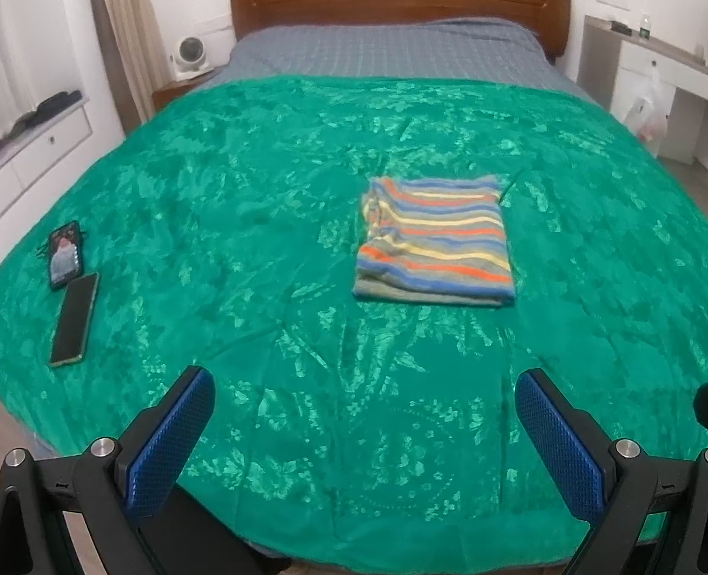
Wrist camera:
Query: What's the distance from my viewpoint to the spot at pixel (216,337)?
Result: 39.0cm or so.
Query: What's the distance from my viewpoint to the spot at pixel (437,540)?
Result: 25.2cm or so.
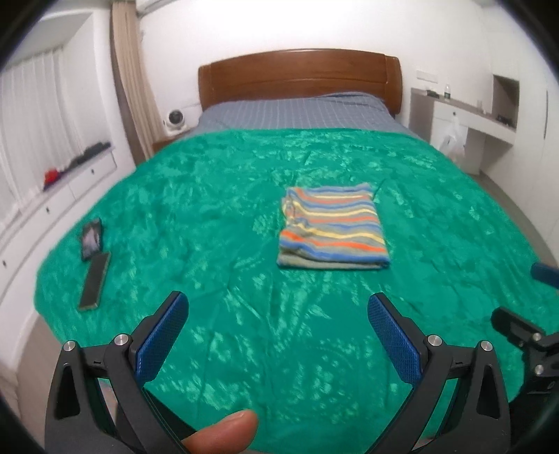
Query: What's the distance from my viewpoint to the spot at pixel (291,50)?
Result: 132.7cm or so.
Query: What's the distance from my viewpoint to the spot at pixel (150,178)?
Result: 71.6cm or so.
